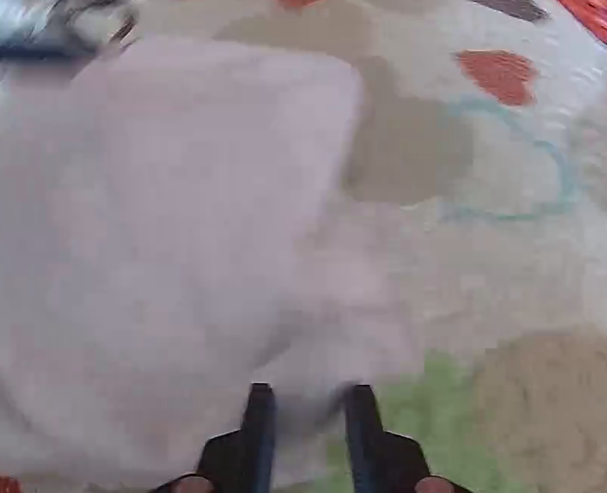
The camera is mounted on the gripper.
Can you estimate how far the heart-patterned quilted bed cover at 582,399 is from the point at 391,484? approx. 13.5 centimeters
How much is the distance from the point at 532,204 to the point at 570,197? approx. 2.6 centimeters
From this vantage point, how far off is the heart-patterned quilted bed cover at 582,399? approx. 16.7 centimeters
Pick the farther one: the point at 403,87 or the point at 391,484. the point at 403,87
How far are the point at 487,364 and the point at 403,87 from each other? approx. 18.2 centimeters
